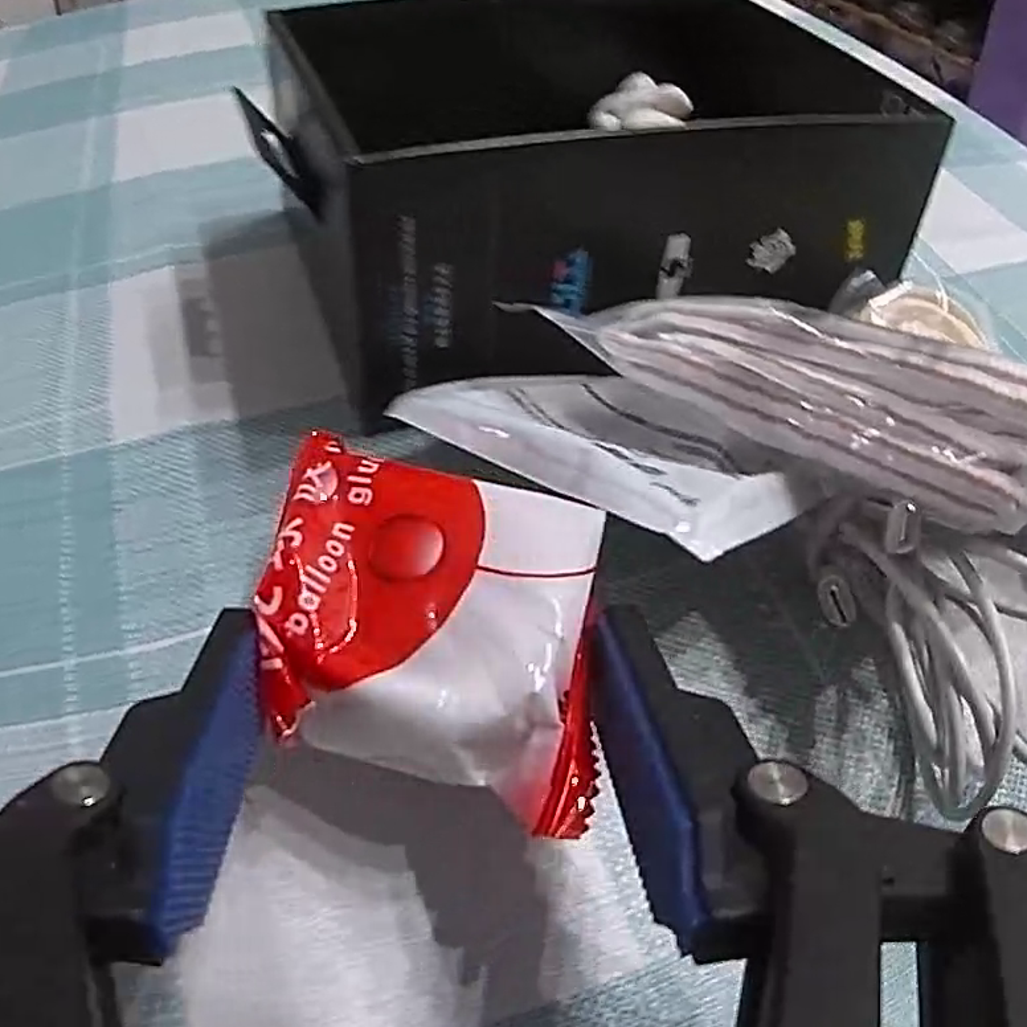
The red-and-white balloon packet measures 4.9 centimeters across.
Along the camera's viewing axis, the black box @ <454, 184> is 15.7 centimeters out.
The segment joining the red-and-white balloon packet @ <418, 602> and the black box @ <454, 184> has a length of 8.5 centimeters.
